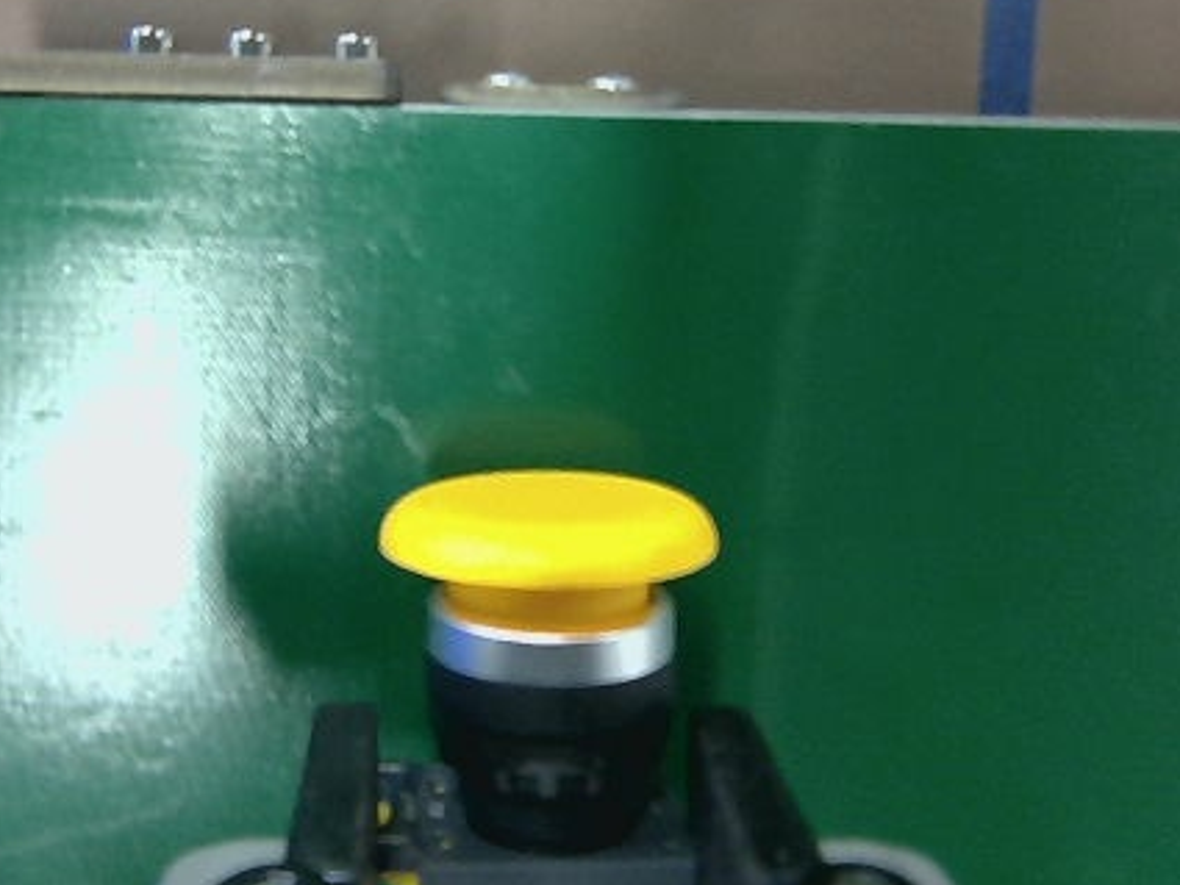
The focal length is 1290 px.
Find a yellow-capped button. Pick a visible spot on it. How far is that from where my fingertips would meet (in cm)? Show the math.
Where the fingertips would meet: pixel (551, 780), depth ≈ 16.0 cm
Yellow-capped button: pixel (551, 550), depth ≈ 15.7 cm
Forward = object depth - fingertip depth = 15.7 - 16.0 = -0.3 cm
Right of the fingertips ≈ 0.0 cm
Down from the fingertips ≈ -2.9 cm
Total distance = sqrt(forward^2 + right^2 + down^2) = sqrt((-0.3)^2 + 0.0^2 + (-2.9)^2) = 2.9 cm
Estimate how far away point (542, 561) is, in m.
0.156
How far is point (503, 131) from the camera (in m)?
0.182
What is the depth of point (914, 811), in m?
0.190
